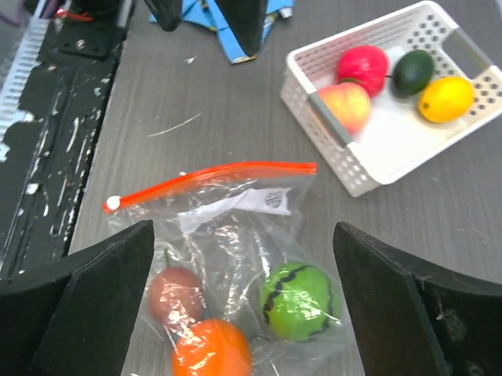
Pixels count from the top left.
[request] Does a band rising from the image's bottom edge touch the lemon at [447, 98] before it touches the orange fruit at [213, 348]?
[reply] no
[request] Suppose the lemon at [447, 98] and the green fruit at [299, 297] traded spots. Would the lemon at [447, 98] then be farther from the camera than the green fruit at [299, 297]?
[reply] no
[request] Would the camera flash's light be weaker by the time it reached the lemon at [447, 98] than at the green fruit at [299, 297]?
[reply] yes
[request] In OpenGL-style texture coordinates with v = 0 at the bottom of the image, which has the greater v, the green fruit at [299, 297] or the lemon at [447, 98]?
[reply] the lemon
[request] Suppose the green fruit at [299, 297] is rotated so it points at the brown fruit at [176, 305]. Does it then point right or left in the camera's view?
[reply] left
